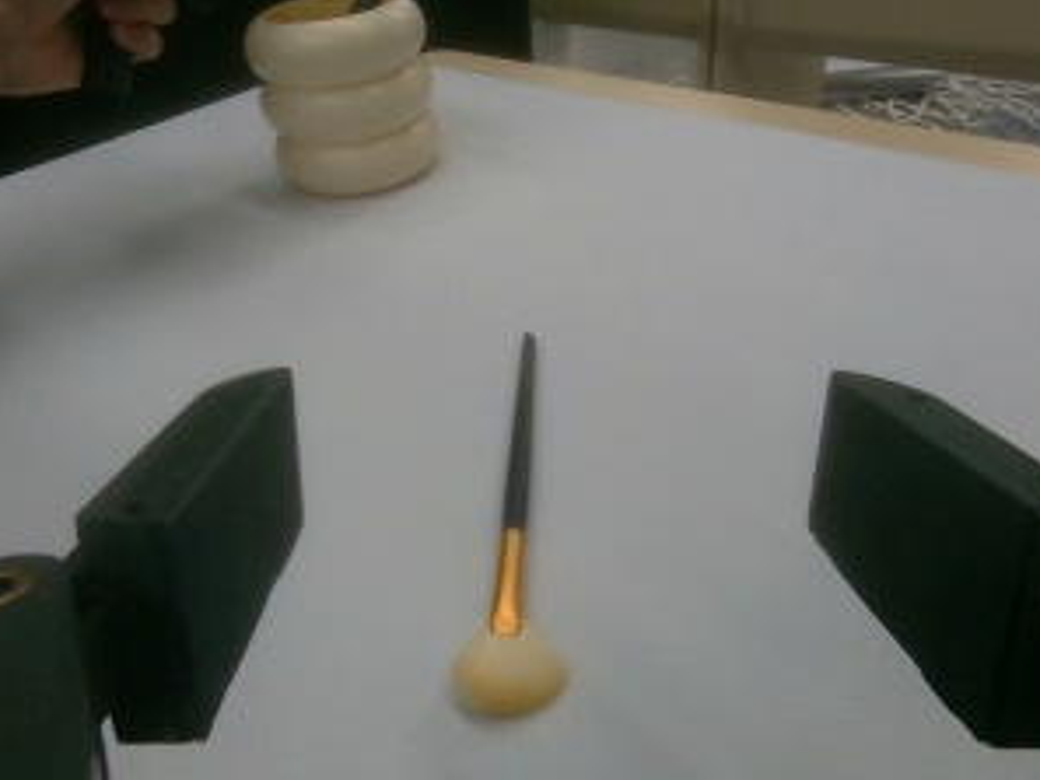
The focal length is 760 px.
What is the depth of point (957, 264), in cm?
33.2
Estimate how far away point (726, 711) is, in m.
0.188
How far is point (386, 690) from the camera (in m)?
0.204
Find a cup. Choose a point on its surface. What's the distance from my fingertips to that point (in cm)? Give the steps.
Where the fingertips would meet: at (545, 404), depth ≈ 11.2 cm
Cup: at (341, 64), depth ≈ 40.9 cm
Forward = object depth − fingertip depth = 40.9 − 11.2 = 29.7 cm
Right of the fingertips ≈ -8.6 cm
Down from the fingertips ≈ -16.6 cm
Distance = √(forward² + right² + down²) = √(29.7² + (-8.6)² + (-16.6)²) = 35.1 cm
